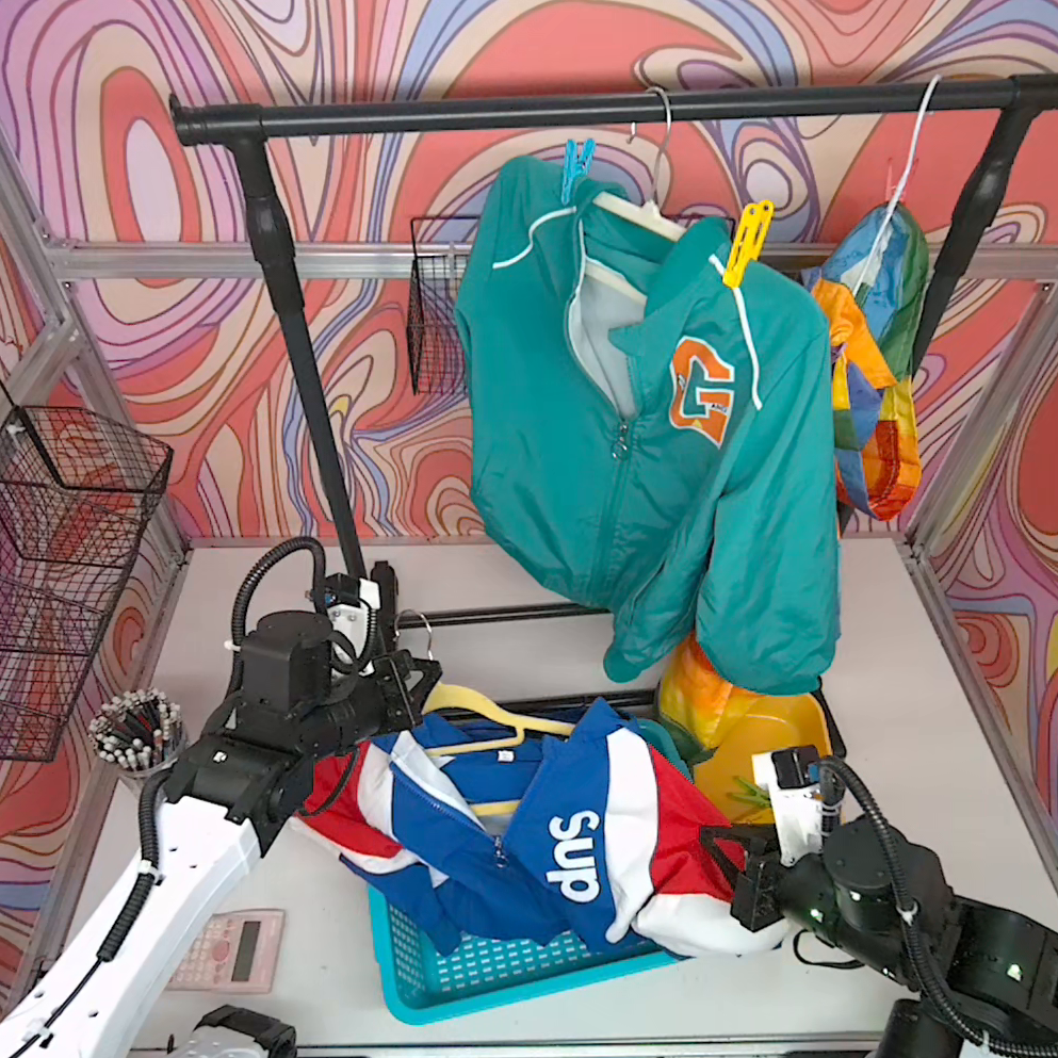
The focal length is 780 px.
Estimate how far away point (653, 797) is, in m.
0.715
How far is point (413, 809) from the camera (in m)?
0.750
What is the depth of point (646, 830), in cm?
73.9
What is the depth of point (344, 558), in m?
0.867
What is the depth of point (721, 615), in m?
0.673
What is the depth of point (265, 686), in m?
0.568
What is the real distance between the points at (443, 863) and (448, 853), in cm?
1.0
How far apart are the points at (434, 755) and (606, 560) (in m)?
0.279
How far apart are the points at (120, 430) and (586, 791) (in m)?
0.622
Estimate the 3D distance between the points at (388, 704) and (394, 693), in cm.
1.5
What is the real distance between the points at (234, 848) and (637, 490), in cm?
48.7
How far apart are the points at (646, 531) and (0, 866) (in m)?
0.795
